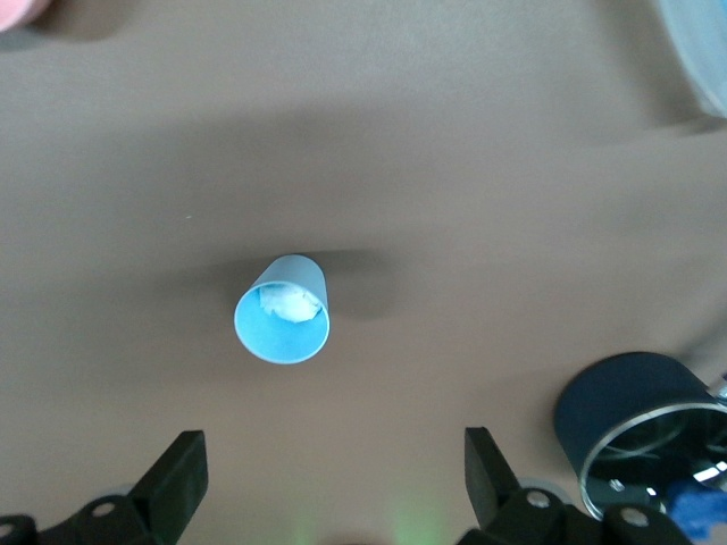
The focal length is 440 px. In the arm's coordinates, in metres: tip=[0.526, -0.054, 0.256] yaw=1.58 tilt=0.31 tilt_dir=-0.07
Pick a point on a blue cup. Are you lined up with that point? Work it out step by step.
Blue cup: pixel (276, 340)
Spot straight below the gripper: (357, 221)
Offset right in the picture ~ -0.073 m
Offset up in the picture ~ -0.092 m
Picture right, in the arm's axes = (cos(yaw), sin(yaw)) = (cos(1.58), sin(1.58)) = (-0.009, 1.000)
Picture up, in the arm's axes = (-sin(yaw), cos(yaw)) = (-1.000, -0.009)
Move = offset right * picture right + offset up * picture up = -0.073 * (-0.009, 1.000) + (-0.092) * (-1.000, -0.009) = (0.093, -0.072) m
Target = tip + move = (0.526, -0.054) + (0.093, -0.072) = (0.619, -0.126) m
Length of the move = sqrt(0.093**2 + (-0.072)**2) = 0.118 m
Lined up (within 0.02 m)? 0.118 >= 0.02, so no
